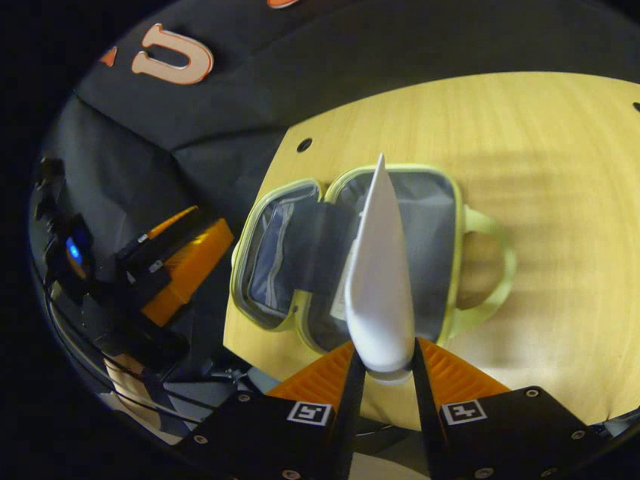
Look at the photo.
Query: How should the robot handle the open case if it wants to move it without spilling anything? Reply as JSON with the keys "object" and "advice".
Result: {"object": "open case", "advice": "Close the lid and fasten it first, then lift it by its handle."}
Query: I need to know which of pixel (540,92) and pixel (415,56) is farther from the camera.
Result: pixel (415,56)
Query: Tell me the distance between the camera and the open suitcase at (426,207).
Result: roughly 33 centimeters
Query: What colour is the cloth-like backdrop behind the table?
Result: Black
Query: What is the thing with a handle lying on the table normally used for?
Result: Storing and carrying small items
